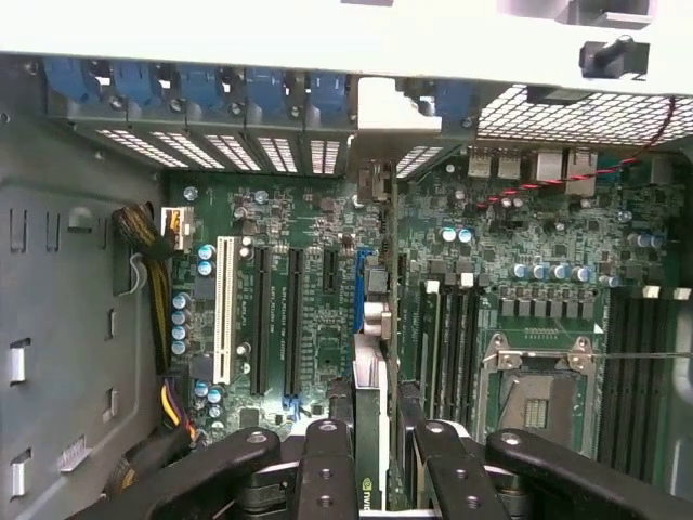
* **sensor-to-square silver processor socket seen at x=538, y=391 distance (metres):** 0.271
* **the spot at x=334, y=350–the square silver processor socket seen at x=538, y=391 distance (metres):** 0.134
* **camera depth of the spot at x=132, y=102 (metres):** 0.144
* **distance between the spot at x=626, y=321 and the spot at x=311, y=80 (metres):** 0.252
